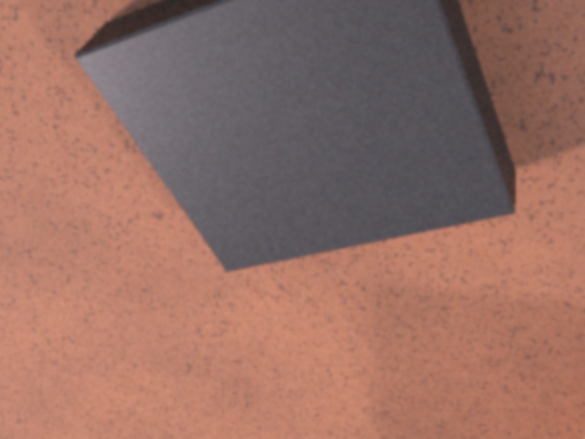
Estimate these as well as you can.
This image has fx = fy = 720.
The estimated depth of the box seen at column 313, row 96 from the camera is 0.177 m.
Measured point to point, pixel column 177, row 165 and the box seen at column 313, row 96 are 0.047 m apart.
The vector from pixel column 96, row 207 to pixel column 72, row 136 has a length of 0.028 m.
The distance between the camera and pixel column 177, row 165 comes out to 0.202 m.
The image puts pixel column 492, row 111 at a depth of 0.184 m.
As the crow flies, pixel column 492, row 111 to pixel column 361, row 425 is 0.163 m.
Pixel column 96, row 207 appears at a camera distance of 0.251 m.
The camera is separated from pixel column 361, row 425 by 0.299 m.
